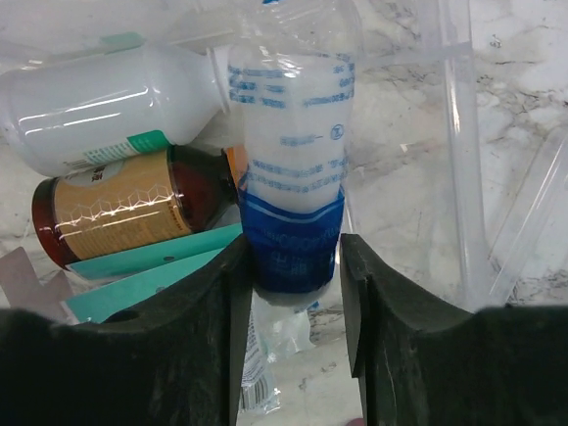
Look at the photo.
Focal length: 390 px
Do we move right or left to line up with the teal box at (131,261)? left
